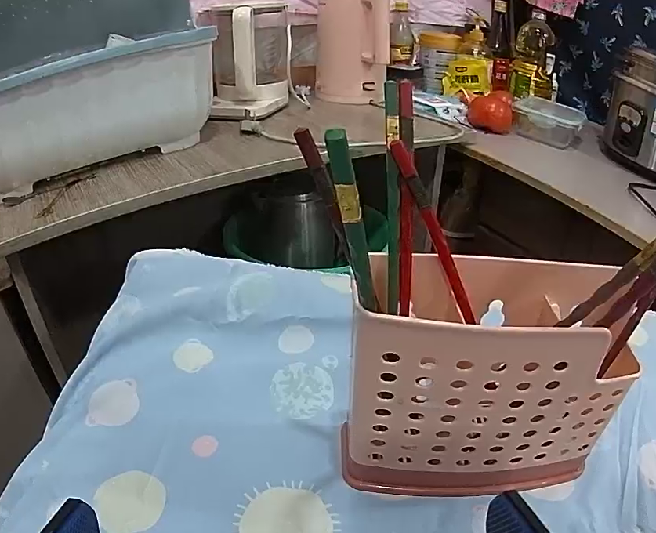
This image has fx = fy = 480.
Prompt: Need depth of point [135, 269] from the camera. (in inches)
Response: Around 18.9 inches.

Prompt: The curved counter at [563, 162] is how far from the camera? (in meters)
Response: The camera is 0.829 meters from the curved counter at [563, 162].

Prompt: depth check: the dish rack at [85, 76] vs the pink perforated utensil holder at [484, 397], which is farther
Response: The dish rack sits farther back.

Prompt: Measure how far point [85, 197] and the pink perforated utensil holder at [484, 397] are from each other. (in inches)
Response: They're about 20.8 inches apart.

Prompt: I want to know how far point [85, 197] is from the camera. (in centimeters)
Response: 55.8 centimeters or so.

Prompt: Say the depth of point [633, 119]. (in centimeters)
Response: Roughly 79.3 centimeters from the viewpoint.

